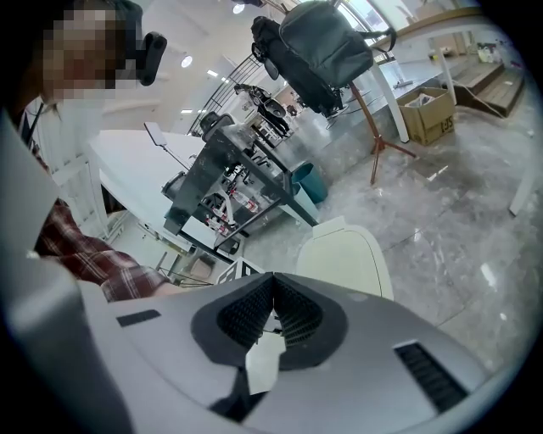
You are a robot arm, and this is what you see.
- Depth to the spot at column 306, row 202, please.
- 35.6 inches
- Depth to the spot at column 377, row 268, please.
- 8.0 inches
- Depth to the spot at column 316, row 95, please.
- 43.8 inches
